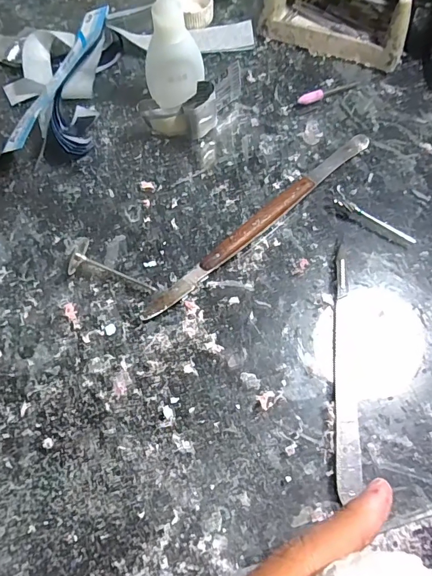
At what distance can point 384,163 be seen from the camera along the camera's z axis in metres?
0.27

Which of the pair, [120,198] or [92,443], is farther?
[120,198]

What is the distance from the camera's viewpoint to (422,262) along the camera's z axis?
241mm

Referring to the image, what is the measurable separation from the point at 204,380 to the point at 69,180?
14.8cm

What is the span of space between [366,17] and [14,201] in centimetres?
26.9

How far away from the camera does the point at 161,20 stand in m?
0.23

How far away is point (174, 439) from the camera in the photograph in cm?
20.7

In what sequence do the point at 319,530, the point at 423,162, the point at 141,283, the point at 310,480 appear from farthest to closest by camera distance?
the point at 423,162
the point at 141,283
the point at 310,480
the point at 319,530

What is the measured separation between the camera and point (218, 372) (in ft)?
0.72

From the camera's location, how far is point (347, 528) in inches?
5.11

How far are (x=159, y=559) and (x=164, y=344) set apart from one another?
9.7cm

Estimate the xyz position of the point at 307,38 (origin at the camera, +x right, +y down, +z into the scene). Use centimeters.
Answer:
(6.3, -17.2, 29.6)

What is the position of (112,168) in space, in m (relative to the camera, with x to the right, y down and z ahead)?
(-0.064, -0.074, 0.266)

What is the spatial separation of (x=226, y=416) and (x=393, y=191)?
6.48 inches

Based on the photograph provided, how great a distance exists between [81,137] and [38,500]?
209 millimetres

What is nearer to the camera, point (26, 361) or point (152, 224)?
point (26, 361)

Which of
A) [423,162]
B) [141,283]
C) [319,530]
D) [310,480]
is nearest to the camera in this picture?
[319,530]

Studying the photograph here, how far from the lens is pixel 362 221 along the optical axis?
0.821 ft

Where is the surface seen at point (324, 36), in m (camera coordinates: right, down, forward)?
(0.074, -0.171, 0.292)

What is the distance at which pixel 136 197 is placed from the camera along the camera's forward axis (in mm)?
258

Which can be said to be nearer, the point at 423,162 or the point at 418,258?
the point at 418,258

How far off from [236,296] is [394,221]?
0.10 metres

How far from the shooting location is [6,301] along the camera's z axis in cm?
23.4
